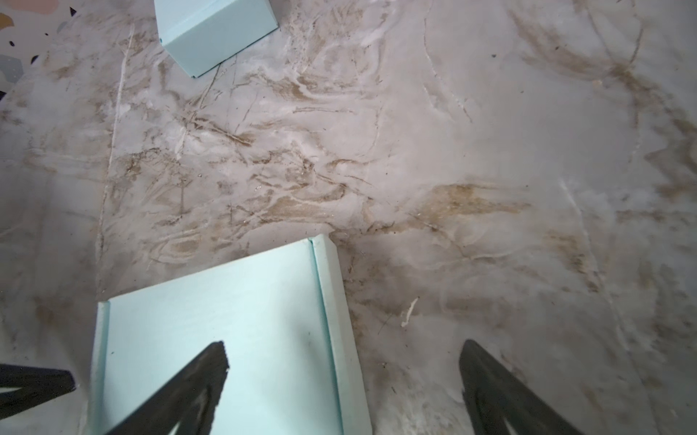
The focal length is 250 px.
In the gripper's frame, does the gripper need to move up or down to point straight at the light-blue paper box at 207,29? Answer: Up.
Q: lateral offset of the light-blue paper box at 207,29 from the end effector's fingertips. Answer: Left: 12.1 cm.
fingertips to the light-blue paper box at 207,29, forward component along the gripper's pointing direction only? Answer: 21.1 cm.
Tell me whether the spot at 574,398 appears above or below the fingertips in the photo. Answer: Below.
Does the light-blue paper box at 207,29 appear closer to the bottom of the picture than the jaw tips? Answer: No.
